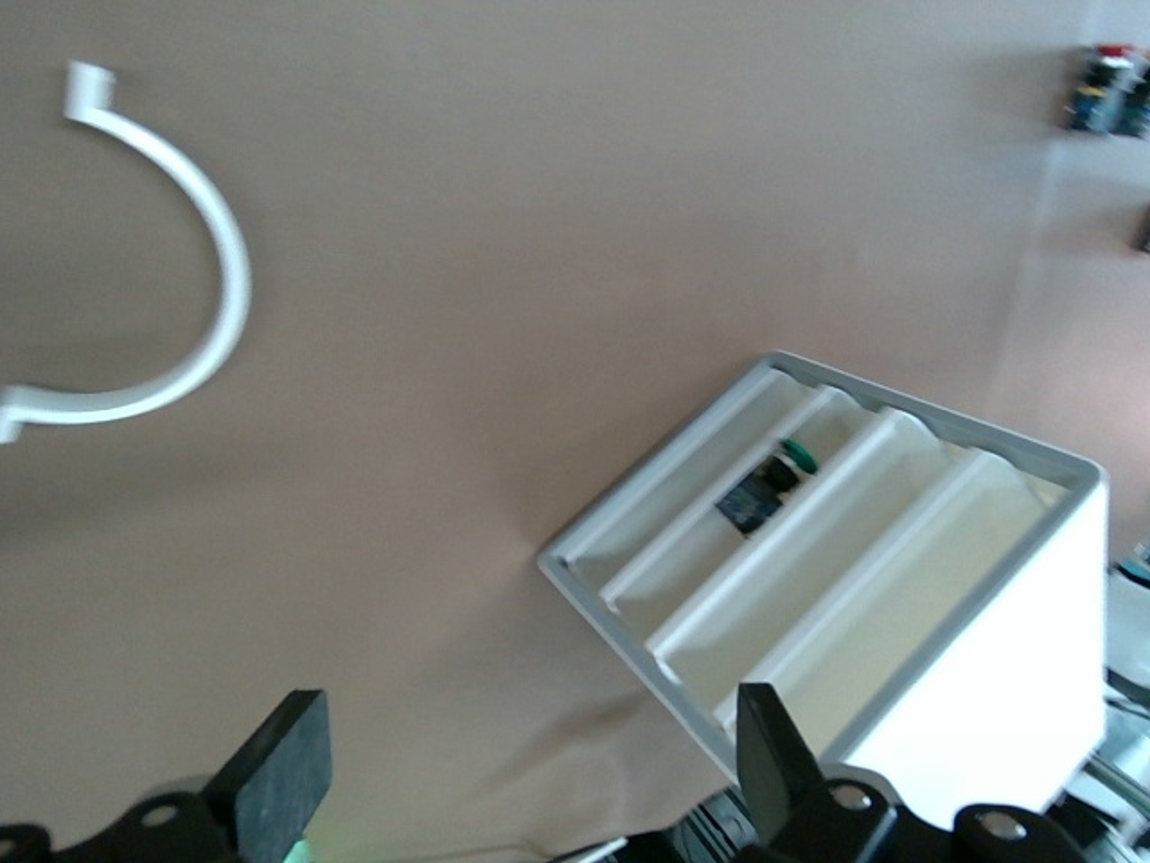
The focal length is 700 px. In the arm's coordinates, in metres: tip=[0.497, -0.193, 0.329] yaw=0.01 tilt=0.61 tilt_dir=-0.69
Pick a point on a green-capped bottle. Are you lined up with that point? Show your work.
Green-capped bottle: at (769, 488)
Where the gripper would land if lowered vertically: (302, 332)
Error right in the picture ≈ 0.290 m
Error up in the picture ≈ -0.140 m
Picture right, in the arm's axes = (cos(yaw), sin(yaw)) = (cos(0.01), sin(0.01)) = (1.000, 0.010)
Picture up, in the arm's axes = (-sin(yaw), cos(yaw)) = (-0.010, 1.000)
Move = error right · picture right + error up · picture up = 0.290 · (1.000, 0.010) + (-0.140) · (-0.010, 1.000) = (0.291, -0.137) m
New position = tip + move = (0.497, -0.193) + (0.291, -0.137) = (0.788, -0.330) m
Distance to move = √(0.291² + (-0.137)²) = 0.322 m
Lined up (within 0.02 m)? 0.322 ≥ 0.02, so no
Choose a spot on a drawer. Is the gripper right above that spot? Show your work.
Drawer: at (719, 522)
Where the gripper would land if lowered vertically: (302, 332)
Error right in the picture ≈ 0.256 m
Error up in the picture ≈ -0.168 m
Picture right, in the arm's axes = (cos(yaw), sin(yaw)) = (cos(0.01), sin(0.01)) = (1.000, 0.010)
Picture up, in the arm's axes = (-sin(yaw), cos(yaw)) = (-0.010, 1.000)
Move = error right · picture right + error up · picture up = 0.256 · (1.000, 0.010) + (-0.168) · (-0.010, 1.000) = (0.258, -0.165) m
New position = tip + move = (0.497, -0.193) + (0.258, -0.165) = (0.755, -0.358) m
Distance to move = √(0.258² + (-0.165)²) = 0.306 m
Lined up (within 0.02 m)? 0.306 ≥ 0.02, so no
